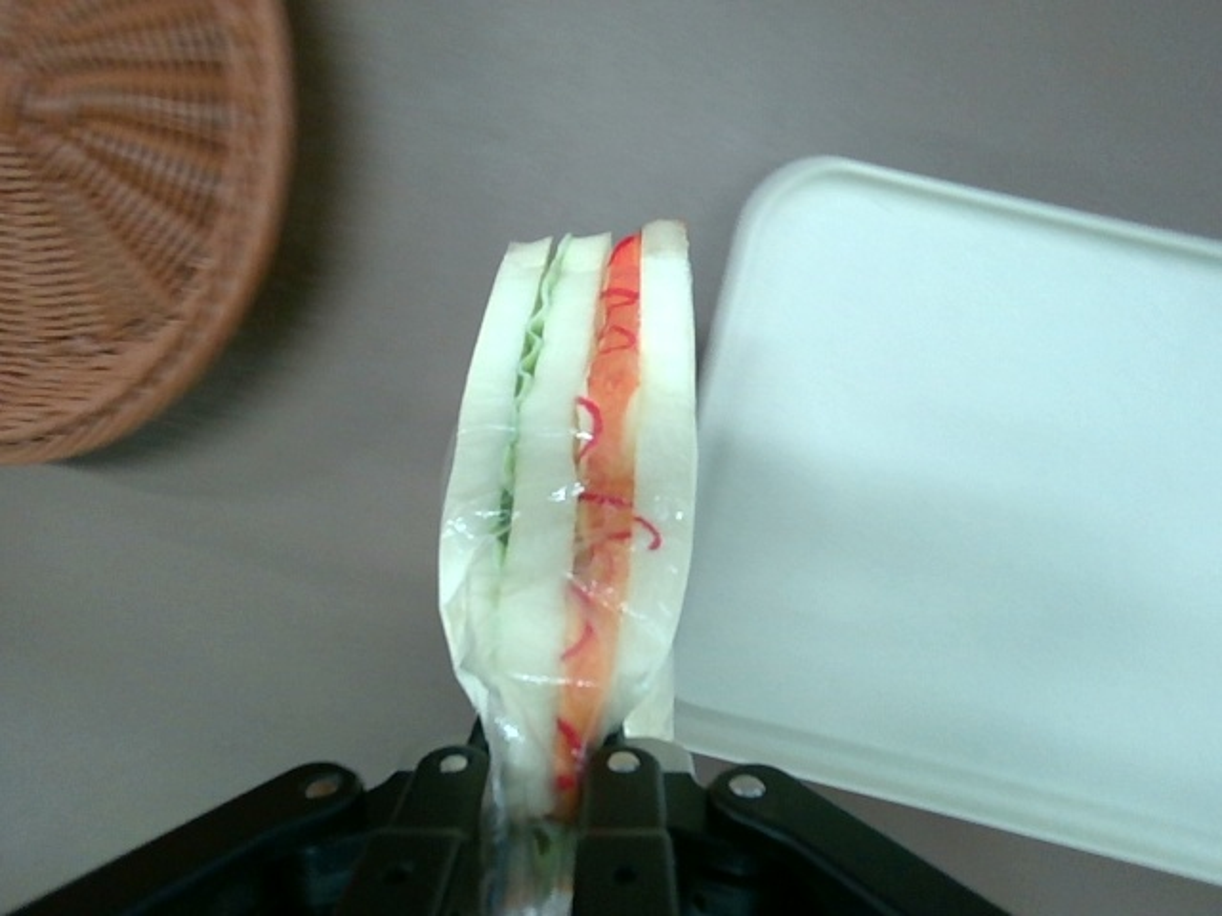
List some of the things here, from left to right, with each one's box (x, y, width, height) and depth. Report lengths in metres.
- brown wicker basket: [0, 0, 292, 464], 0.299 m
- white plastic tray: [676, 160, 546, 722], 0.323 m

